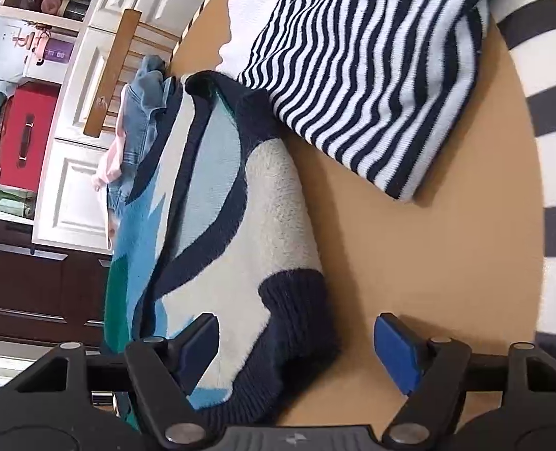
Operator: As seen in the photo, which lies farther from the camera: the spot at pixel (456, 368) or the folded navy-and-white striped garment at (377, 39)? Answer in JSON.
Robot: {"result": "folded navy-and-white striped garment at (377, 39)"}
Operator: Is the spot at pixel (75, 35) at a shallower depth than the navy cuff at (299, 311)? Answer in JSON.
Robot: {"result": false}
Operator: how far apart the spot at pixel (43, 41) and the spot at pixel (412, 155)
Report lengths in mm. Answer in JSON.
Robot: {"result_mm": 1434}
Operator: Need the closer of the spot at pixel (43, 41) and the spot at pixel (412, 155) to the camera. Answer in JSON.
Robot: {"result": "spot at pixel (412, 155)"}
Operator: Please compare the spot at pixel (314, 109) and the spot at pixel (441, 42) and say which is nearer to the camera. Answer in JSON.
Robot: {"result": "spot at pixel (441, 42)"}
